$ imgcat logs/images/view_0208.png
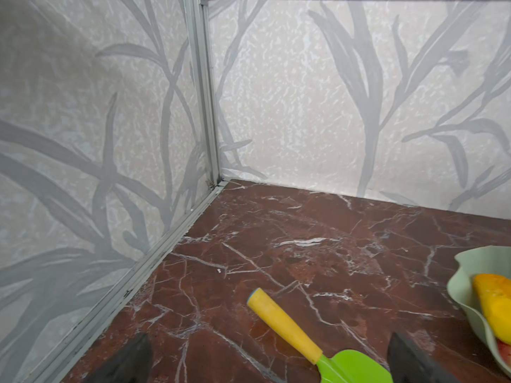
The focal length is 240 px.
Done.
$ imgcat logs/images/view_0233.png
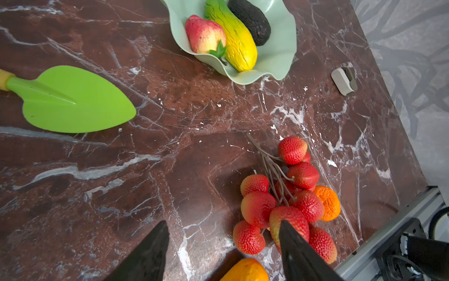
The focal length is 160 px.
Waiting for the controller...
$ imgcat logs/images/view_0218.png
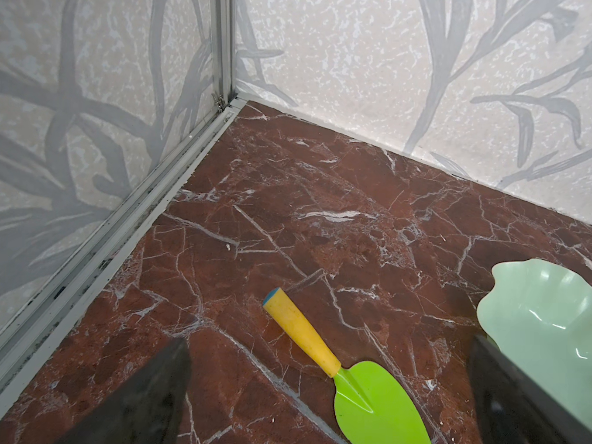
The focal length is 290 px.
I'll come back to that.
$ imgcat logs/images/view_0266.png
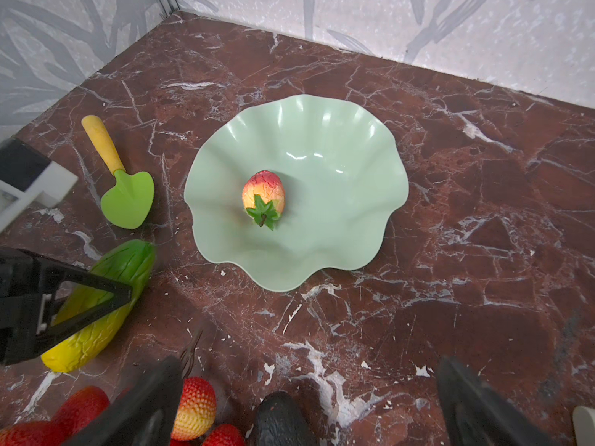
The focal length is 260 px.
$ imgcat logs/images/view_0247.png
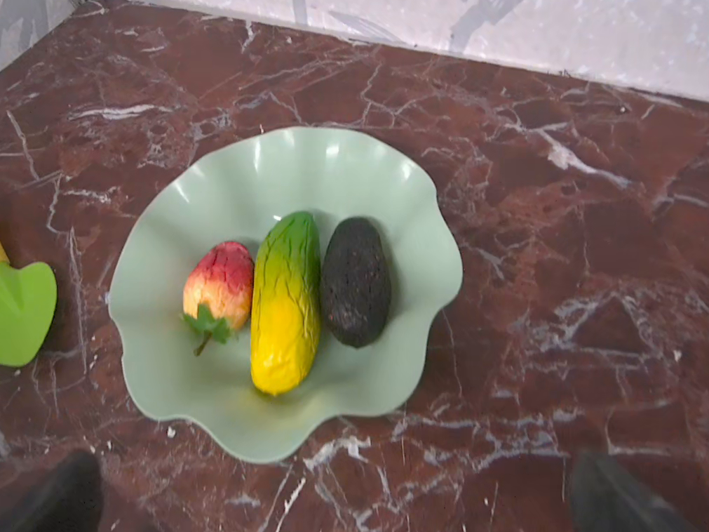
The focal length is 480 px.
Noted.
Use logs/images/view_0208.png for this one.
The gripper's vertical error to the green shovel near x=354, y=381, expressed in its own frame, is 17.8 cm down.
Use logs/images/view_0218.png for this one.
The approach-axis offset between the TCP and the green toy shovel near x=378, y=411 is 11.0 cm.
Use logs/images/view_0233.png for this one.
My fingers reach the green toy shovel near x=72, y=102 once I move 16.6 cm left, 4.4 cm up and 11.5 cm forward.
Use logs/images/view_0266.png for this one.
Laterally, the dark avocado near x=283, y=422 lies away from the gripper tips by 1.6 cm left.
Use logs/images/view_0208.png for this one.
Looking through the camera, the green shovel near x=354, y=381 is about 25.3 cm away.
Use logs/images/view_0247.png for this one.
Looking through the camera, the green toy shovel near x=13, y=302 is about 39.2 cm away.
